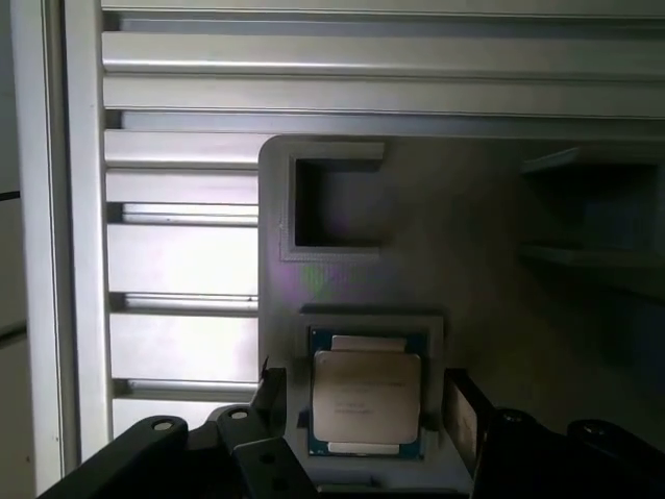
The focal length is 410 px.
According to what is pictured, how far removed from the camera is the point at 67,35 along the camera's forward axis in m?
0.171

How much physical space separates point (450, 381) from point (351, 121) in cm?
10.9

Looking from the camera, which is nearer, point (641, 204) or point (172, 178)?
point (641, 204)

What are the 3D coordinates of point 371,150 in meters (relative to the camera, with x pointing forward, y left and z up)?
(0.132, -0.012, 0.032)

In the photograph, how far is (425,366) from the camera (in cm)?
16.4

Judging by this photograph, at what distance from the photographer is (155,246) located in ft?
0.587

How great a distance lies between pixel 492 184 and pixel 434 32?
0.067m

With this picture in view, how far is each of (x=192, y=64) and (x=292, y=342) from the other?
0.123 m

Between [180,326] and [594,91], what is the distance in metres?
0.203

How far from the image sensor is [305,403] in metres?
0.168

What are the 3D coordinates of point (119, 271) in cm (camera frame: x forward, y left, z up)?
(18.0, 9.4, -1.0)

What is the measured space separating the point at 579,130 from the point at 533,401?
0.117 m

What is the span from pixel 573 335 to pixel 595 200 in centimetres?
5.7

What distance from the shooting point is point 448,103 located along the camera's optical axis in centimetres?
17.1

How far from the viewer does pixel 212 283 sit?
0.590 ft

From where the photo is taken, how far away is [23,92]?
0.172 m

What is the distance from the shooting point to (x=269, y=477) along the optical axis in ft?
0.252

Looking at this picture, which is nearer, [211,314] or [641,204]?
[641,204]

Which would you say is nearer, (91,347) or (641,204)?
(641,204)

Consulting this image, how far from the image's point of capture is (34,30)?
0.560 feet

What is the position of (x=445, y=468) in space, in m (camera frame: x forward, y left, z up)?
(0.178, -0.050, -0.096)
